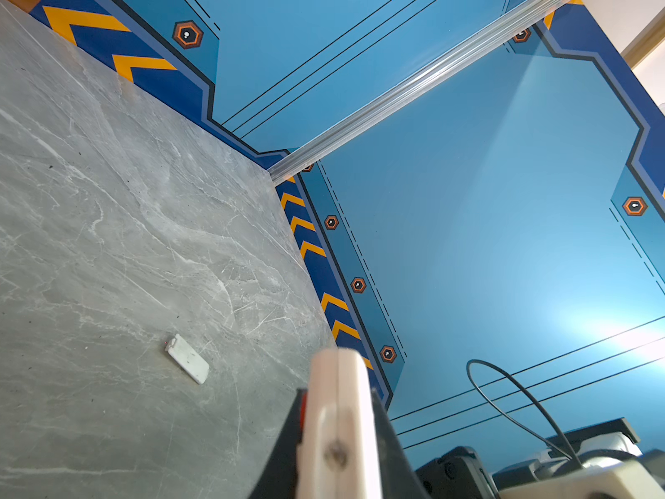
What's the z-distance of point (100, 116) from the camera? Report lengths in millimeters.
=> 363 millimeters
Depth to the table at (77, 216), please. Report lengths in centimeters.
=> 28.4 centimeters
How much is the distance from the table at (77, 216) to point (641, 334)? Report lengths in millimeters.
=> 1033 millimeters
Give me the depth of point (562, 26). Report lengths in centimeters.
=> 70.1 centimeters
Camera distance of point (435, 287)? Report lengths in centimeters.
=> 76.2 centimeters
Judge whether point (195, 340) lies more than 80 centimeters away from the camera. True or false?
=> False
